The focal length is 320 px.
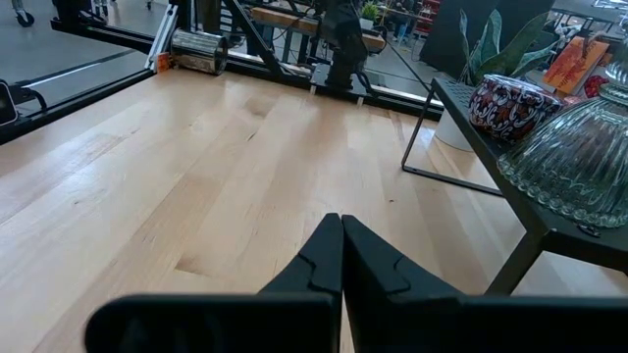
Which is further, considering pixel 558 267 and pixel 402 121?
pixel 402 121

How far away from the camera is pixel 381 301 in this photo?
6.3 centimetres

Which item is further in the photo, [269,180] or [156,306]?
[269,180]

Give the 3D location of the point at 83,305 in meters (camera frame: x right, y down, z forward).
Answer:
(-0.152, 0.084, 0.208)

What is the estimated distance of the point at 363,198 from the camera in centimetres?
38.7

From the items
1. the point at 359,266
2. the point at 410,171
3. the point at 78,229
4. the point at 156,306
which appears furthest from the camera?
the point at 410,171

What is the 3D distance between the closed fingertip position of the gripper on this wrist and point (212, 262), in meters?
0.186

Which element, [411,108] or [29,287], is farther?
[411,108]

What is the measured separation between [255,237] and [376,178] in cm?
20.6

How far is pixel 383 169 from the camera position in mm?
462

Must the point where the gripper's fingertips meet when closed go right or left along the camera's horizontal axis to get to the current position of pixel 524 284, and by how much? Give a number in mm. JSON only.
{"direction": "right", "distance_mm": 204}

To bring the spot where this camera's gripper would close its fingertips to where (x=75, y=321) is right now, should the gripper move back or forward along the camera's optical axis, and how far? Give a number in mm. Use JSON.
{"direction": "forward", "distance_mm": 89}

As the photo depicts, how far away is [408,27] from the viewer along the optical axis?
2978mm

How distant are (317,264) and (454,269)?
294 millimetres

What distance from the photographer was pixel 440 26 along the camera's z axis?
9.025 feet

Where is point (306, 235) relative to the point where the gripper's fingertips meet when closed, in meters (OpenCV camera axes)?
(-0.018, 0.038, 0.201)

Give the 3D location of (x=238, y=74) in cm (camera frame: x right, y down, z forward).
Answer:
(-16.1, -22.0, 67.4)

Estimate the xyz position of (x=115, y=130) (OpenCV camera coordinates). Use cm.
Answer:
(-24.5, -5.8, 38.8)

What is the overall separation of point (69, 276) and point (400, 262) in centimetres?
24.9

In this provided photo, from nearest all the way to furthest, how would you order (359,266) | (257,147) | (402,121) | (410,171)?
(359,266), (257,147), (410,171), (402,121)

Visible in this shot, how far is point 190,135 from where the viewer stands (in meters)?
0.420

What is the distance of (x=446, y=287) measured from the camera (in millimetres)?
62

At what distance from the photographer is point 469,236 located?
37.1 cm

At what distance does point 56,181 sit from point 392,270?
1.130 feet

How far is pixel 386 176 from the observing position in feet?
1.458

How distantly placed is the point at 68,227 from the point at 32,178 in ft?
0.268

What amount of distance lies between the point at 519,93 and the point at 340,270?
0.279m
